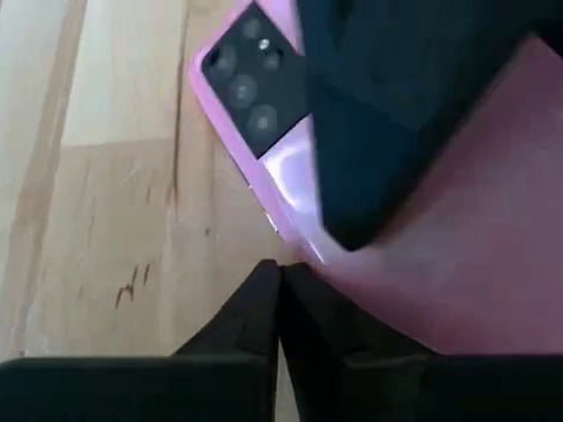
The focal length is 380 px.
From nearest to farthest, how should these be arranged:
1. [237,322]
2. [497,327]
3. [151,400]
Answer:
[151,400], [237,322], [497,327]

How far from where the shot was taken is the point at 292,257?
0.352 feet

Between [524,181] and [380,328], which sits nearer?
[380,328]

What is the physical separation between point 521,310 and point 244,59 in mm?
96

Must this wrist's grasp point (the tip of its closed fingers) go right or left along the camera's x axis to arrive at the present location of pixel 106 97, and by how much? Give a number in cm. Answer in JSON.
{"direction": "left", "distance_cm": 5.3}

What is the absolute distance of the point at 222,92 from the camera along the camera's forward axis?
0.111 metres

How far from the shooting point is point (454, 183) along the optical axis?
101mm

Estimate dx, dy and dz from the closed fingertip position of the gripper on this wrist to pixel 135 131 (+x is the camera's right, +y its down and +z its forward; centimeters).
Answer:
(-4.3, -4.2, 0.0)

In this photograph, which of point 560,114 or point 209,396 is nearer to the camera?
point 209,396

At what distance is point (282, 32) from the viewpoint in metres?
0.106

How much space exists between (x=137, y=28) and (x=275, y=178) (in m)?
0.068

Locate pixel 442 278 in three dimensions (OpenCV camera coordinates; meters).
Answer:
(0.040, 0.017, 0.099)

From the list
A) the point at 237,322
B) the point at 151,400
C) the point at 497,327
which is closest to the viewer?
the point at 151,400

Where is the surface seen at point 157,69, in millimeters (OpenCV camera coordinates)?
(-38, -44, 114)

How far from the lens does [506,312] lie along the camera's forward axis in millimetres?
97

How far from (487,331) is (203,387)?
0.085 m

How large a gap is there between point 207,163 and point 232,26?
41 millimetres

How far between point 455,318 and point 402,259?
1.9 centimetres

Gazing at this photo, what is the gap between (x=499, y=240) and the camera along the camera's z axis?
98mm

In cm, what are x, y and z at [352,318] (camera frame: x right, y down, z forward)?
(1.3, 2.0, 7.1)

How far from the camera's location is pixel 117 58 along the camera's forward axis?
11.5 cm

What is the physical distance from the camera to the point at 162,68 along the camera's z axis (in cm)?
11.4

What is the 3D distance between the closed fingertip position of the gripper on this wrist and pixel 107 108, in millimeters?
72

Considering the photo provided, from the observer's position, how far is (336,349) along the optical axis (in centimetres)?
6.2

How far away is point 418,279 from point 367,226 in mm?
22

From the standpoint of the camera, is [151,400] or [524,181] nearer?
[151,400]
